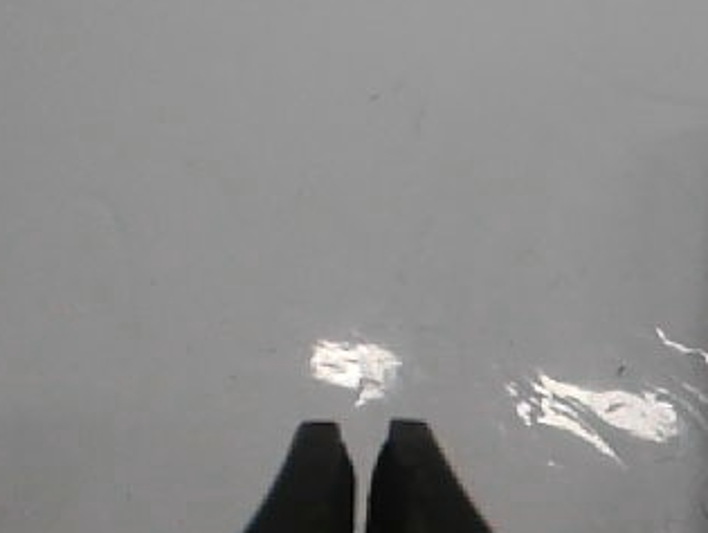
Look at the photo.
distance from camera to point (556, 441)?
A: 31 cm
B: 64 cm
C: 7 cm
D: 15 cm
A: 31 cm
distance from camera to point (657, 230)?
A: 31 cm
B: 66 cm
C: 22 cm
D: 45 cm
A: 31 cm
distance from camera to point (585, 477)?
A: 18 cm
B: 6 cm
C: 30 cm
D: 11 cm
C: 30 cm
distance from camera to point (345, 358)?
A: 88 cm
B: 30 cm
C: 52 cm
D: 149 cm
B: 30 cm
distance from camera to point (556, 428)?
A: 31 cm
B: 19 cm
A: 31 cm
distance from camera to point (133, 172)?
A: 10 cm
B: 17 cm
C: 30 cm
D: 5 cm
C: 30 cm
